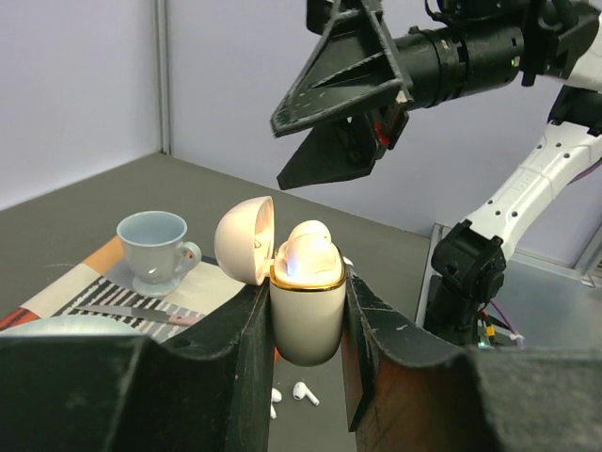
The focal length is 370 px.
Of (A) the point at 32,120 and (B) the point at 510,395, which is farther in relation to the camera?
(A) the point at 32,120

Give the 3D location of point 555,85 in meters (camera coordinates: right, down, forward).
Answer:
(0.441, -0.250, 0.642)

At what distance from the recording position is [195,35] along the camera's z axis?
84.0 centimetres

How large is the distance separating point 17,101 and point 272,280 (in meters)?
0.748

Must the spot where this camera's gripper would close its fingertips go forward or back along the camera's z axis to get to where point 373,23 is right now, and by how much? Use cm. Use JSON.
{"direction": "forward", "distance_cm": 7.5}

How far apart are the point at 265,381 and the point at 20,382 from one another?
0.279 feet

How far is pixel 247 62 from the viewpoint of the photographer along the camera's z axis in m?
0.820

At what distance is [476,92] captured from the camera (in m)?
0.299

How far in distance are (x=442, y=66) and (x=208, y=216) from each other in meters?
0.541

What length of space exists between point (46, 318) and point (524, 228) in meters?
0.581

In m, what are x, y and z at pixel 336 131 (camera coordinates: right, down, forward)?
(0.027, -0.086, 0.331)

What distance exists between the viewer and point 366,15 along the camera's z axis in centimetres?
22.8

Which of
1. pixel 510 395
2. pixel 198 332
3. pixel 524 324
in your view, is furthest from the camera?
pixel 524 324

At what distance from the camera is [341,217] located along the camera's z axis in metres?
0.792

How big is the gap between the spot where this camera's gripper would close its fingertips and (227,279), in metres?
0.427

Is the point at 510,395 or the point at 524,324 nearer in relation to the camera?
the point at 510,395

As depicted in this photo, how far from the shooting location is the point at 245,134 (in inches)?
35.44

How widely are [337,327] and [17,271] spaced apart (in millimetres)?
576

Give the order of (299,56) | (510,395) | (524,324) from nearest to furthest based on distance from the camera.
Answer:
1. (510,395)
2. (524,324)
3. (299,56)

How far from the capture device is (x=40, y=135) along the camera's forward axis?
2.233ft

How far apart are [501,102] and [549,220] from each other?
257 millimetres

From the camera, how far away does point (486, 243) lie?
18.31 inches

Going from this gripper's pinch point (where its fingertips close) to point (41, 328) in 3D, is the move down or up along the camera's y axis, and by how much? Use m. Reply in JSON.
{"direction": "down", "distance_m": 0.090}

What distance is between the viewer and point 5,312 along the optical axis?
44.8cm

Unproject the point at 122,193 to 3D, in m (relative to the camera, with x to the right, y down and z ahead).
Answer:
(-0.373, -0.067, 0.743)

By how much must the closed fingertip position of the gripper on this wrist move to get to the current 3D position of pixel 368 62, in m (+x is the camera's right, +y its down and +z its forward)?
(0.037, -0.118, 0.072)

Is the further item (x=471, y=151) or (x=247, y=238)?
(x=471, y=151)
